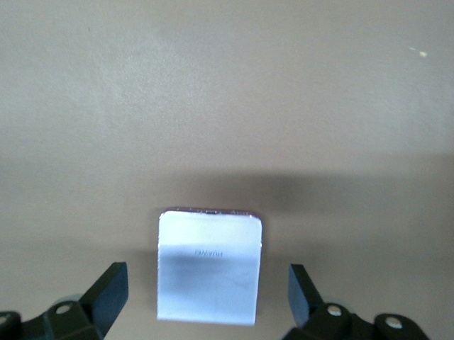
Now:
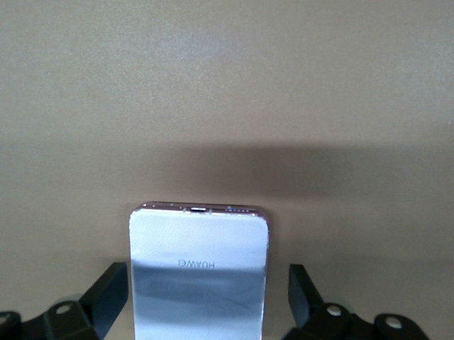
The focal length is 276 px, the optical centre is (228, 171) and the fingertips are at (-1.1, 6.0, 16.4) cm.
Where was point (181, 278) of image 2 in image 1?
[196, 264]
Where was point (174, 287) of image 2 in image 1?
[191, 270]
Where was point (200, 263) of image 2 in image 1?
[212, 252]
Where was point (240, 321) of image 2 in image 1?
[240, 300]
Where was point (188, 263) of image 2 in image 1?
[202, 252]
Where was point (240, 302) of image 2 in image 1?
[240, 283]
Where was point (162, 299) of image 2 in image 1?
[182, 281]
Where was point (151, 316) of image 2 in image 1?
[172, 293]
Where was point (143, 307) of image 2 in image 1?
[167, 286]
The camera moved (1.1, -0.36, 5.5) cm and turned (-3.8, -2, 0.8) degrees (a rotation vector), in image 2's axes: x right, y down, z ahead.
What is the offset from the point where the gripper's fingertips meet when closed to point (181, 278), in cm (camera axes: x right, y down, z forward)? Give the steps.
In image 1: (196, 264)
Lens distortion: small
Corrected for the turn = (196, 264) rotated by (3.8, 2, -0.8) degrees = (207, 244)
Shift in y = 244 - 278 = -34 px
Pixels from centre = 244 - 171 = 73 px
Depth = (focal length * move down - pixels from centre * move ahead) / shift = (276 * (-0.36) - 73 * 5.5) / (-34) = (-99.36 - 401.5) / (-34) = -500.86 / (-34) = 14.7 cm
Right of the camera = (x - centre x) * depth / focal length = (181 - 228) * 14.7 / 276 = -2.5 cm
Down from the camera = (y - centre y) * depth / focal length = (278 - 171) * 14.7 / 276 = 5.7 cm
Offset = (right, down, depth) - fingertips = (-2.5, 5.7, 14.7) - (-1.1, 6.0, 16.4) = (-1.4, -0.3, -1.7) cm
Would closing now pinch that exact spot? yes
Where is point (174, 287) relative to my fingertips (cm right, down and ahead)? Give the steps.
In image 1: (191, 270)
Lens distortion: small
Corrected for the turn = (191, 270) rotated by (3.8, 2, -0.8) degrees = (203, 250)
Shift in y = 250 - 287 = -37 px
Pixels from centre = 250 - 171 = 79 px
Depth = (focal length * move down - pixels from centre * move ahead) / shift = (276 * (-0.36) - 79 * 5.5) / (-37) = (-99.36 - 434.5) / (-37) = -533.86 / (-37) = 14.4 cm
Right of the camera = (x - centre x) * depth / focal length = (174 - 228) * 14.4 / 276 = -2.8 cm
Down from the camera = (y - centre y) * depth / focal length = (287 - 171) * 14.4 / 276 = 6.1 cm
Offset = (right, down, depth) - fingertips = (-2.8, 6.1, 14.4) - (-1.1, 6.0, 16.4) = (-1.7, 0.1, -2.0) cm
Would closing now pinch that exact spot? yes
